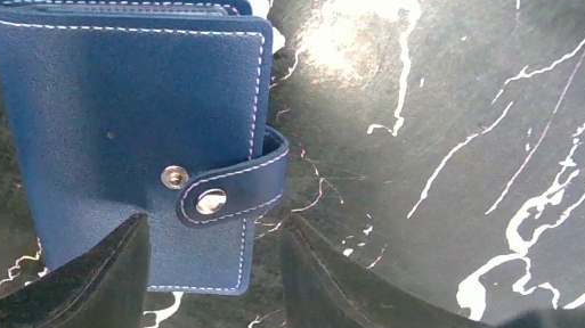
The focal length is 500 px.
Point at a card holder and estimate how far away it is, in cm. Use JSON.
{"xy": [132, 66], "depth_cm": 13.3}
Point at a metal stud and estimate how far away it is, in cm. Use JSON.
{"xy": [210, 203], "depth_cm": 14.9}
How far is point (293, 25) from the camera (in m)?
0.144
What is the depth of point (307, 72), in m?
0.152
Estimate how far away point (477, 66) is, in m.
0.152
